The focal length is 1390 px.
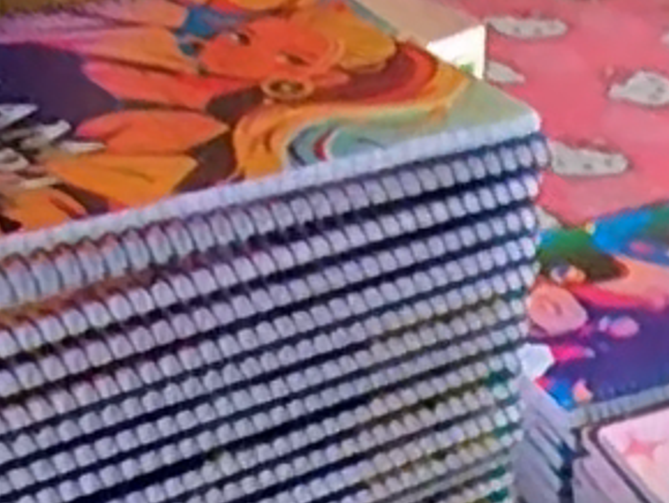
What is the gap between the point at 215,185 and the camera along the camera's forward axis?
39.8 cm

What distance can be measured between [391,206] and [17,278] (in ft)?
0.377

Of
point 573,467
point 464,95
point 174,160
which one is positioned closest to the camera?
point 174,160

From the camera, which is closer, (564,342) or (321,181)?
(321,181)

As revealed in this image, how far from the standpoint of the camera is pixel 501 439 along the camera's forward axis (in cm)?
50.4

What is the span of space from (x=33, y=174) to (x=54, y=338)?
0.183 ft

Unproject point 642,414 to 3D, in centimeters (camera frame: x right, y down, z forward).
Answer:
(13.8, 7.3, 61.1)

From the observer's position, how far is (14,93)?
1.533 ft

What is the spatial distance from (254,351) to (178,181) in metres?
0.056

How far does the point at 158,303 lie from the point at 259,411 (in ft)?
0.203

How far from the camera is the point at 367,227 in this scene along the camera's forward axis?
0.423m

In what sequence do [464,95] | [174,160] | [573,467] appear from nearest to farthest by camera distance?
[174,160], [464,95], [573,467]

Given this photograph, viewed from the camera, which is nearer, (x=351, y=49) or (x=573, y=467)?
(x=351, y=49)

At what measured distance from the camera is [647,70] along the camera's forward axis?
51.14 inches

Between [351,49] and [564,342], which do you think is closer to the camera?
[351,49]

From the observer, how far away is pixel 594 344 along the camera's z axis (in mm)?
660

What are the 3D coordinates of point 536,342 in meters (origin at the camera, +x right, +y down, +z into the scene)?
(0.094, 0.043, 0.645)

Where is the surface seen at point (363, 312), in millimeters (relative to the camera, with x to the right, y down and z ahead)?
(9, 19, 437)

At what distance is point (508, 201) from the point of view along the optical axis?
453 millimetres

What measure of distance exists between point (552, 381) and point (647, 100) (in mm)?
651

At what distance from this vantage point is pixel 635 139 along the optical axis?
1.168 m

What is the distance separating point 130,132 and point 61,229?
0.216 ft

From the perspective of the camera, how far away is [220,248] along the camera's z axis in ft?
1.299
